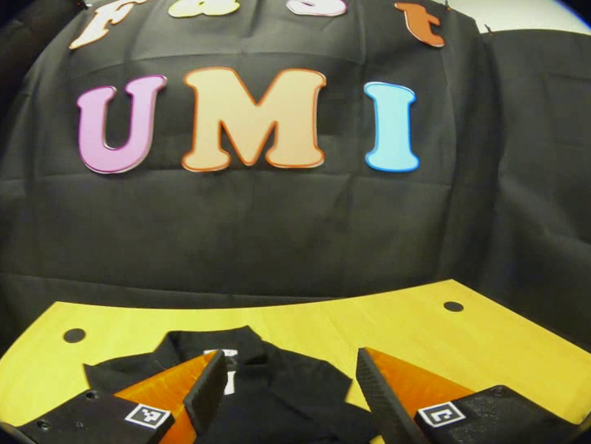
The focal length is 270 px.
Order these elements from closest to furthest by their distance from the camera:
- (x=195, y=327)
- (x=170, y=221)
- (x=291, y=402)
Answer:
(x=291, y=402), (x=195, y=327), (x=170, y=221)

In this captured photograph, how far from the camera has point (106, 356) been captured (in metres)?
0.275

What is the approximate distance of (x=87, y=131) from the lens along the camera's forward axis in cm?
46.2

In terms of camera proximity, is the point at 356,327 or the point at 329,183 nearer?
the point at 356,327

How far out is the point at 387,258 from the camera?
658mm

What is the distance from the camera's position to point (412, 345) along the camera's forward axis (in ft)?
1.136

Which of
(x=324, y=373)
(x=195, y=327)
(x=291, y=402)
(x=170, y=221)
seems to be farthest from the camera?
(x=170, y=221)

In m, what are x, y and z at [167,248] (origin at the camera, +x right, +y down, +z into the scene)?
(-0.297, 0.067, 0.549)

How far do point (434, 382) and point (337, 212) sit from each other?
1.803 feet

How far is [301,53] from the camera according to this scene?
55.5 centimetres

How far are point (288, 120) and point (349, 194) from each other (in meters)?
0.250

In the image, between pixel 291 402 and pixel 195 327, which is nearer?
pixel 291 402

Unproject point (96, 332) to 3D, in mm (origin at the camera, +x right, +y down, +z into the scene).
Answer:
(-365, 224, 326)

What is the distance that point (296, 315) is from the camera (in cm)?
46.3

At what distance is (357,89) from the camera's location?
60.0 cm

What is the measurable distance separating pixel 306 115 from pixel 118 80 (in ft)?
1.696

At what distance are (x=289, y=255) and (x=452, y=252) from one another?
0.529 meters

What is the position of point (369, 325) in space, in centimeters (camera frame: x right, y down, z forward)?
(13.3, 20.9, 41.9)

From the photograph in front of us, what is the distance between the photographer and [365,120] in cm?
61.3

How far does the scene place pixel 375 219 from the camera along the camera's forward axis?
2.098ft

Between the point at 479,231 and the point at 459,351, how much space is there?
2.026 ft

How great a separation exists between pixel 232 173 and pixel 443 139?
0.622m
